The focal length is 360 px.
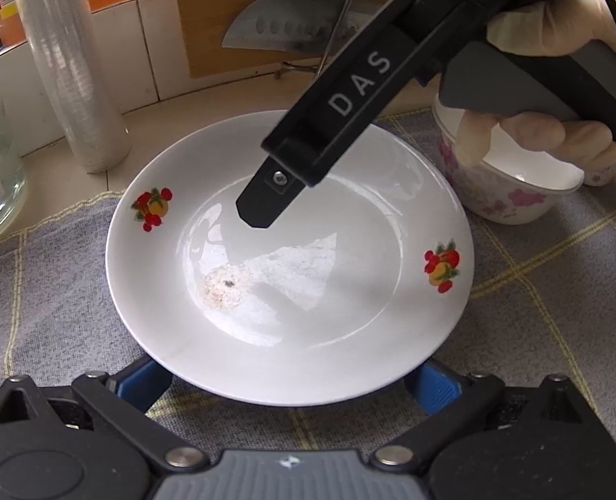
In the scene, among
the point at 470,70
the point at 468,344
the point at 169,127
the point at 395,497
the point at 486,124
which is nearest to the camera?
the point at 395,497

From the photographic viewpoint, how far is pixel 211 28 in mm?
196

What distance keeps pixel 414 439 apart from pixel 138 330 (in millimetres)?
112

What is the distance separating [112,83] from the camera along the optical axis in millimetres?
259

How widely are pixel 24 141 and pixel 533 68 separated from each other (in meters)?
0.380

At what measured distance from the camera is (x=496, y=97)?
12.4 centimetres

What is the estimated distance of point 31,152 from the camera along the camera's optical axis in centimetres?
25.8

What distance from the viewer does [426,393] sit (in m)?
0.117

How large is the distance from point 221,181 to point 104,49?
176 millimetres

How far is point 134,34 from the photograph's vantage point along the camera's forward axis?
236 millimetres

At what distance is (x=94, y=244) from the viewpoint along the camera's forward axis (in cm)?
18.9

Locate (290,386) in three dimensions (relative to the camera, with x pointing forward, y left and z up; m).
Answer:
(0.126, 0.006, -0.051)

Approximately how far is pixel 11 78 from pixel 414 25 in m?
0.314

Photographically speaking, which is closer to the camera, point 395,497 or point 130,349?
point 395,497

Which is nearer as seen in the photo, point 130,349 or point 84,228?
point 130,349

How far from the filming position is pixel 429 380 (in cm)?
11.5

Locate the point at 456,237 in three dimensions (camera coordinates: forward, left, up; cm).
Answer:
(16.8, -7.4, 0.7)

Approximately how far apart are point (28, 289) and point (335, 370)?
18.8 centimetres

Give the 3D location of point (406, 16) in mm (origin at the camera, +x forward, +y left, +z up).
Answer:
(78, -27, 62)

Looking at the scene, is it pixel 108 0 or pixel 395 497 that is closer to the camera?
pixel 395 497

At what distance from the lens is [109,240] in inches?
6.02

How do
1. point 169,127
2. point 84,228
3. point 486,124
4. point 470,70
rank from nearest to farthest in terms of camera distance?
point 470,70 → point 486,124 → point 84,228 → point 169,127

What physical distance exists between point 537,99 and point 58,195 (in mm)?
303
